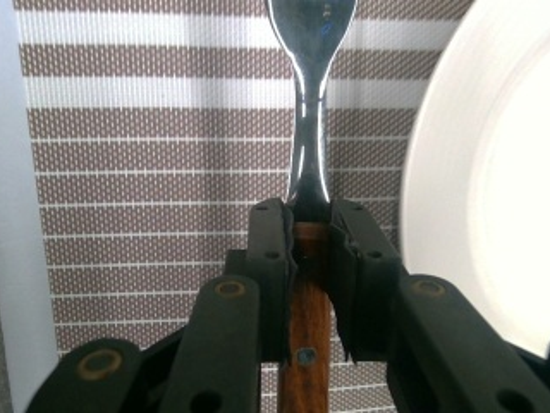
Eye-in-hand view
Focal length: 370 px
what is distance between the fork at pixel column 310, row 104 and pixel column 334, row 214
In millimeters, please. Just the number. 29
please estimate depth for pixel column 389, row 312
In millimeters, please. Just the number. 76
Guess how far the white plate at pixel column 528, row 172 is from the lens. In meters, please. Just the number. 0.159
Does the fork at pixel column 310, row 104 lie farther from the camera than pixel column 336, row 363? No.
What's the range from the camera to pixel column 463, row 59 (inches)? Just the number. 4.7
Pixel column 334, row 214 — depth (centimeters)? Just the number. 9.8
